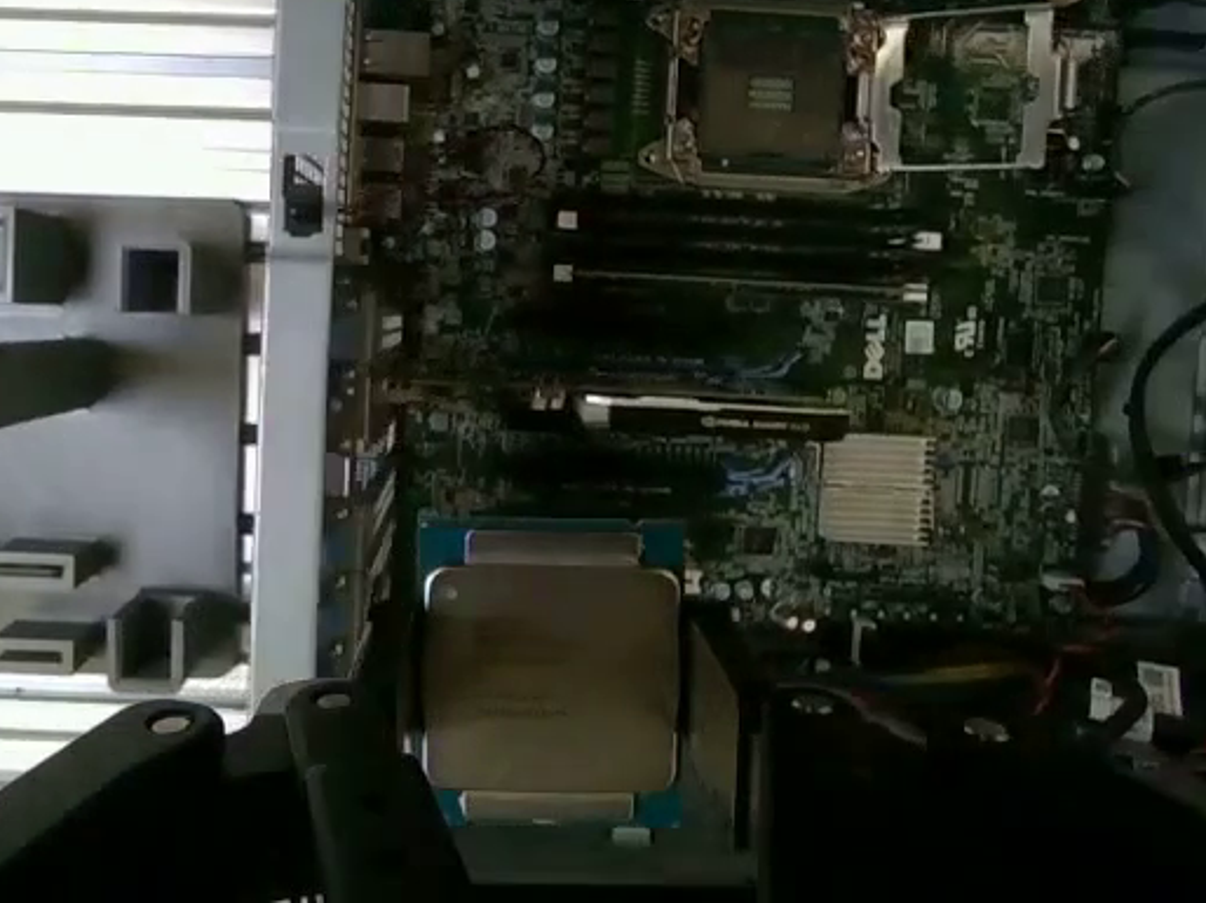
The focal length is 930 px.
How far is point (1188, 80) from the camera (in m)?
0.390
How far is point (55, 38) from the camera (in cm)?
39.6
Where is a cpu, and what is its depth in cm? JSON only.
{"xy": [552, 688], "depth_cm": 15.5}
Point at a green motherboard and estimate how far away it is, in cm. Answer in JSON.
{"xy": [780, 341], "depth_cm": 38.0}
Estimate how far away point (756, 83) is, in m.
0.373
